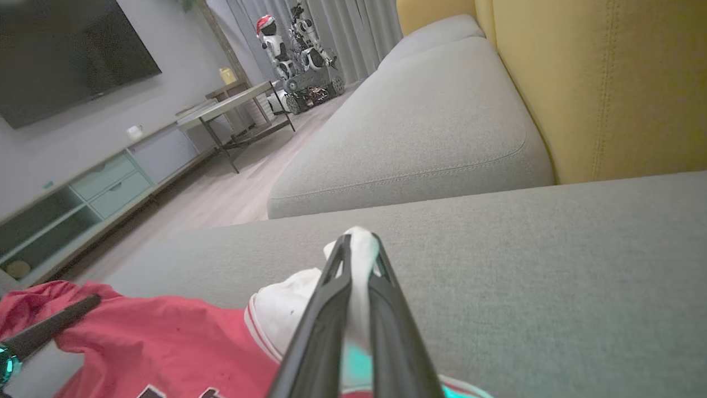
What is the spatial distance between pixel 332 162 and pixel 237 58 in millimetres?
3308

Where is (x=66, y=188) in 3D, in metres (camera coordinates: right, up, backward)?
(-1.790, 0.067, -1.668)

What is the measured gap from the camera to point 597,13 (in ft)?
0.895

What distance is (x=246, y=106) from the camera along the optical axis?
3291 millimetres

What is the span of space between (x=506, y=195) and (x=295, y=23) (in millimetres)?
3477

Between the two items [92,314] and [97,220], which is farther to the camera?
[97,220]

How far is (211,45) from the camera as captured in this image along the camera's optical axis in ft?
10.416

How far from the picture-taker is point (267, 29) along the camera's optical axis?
3.323m

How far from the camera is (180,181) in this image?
2696mm

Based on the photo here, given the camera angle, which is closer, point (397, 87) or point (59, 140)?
point (397, 87)

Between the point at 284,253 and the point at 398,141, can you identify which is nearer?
the point at 284,253

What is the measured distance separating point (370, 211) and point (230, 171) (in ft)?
7.163

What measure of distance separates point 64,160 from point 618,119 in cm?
275.5

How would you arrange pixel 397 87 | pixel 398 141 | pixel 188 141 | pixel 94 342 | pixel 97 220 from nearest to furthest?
pixel 94 342
pixel 398 141
pixel 397 87
pixel 97 220
pixel 188 141

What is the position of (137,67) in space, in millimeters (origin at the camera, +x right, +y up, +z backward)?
(-1815, 1105, -2345)

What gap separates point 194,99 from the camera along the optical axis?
289.2cm

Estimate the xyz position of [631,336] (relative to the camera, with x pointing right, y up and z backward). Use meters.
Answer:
(0.148, -0.072, -0.133)

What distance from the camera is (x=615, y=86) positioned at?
0.286 m

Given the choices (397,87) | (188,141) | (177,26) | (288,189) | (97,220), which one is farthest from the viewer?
(177,26)

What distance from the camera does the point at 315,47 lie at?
123.47 inches

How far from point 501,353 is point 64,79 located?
111.61 inches

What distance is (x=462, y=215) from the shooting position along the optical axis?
27.3 cm

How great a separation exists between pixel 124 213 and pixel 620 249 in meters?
2.483
